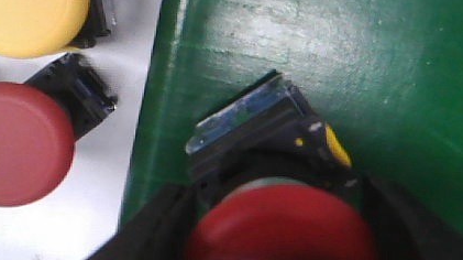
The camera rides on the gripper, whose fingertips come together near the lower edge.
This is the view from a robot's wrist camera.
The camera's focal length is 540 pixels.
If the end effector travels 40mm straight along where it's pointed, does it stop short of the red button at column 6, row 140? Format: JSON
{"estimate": true}
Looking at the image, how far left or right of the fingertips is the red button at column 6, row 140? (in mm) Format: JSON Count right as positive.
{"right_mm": -79}
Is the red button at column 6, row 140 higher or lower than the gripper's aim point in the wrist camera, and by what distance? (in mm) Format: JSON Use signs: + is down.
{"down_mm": -3}
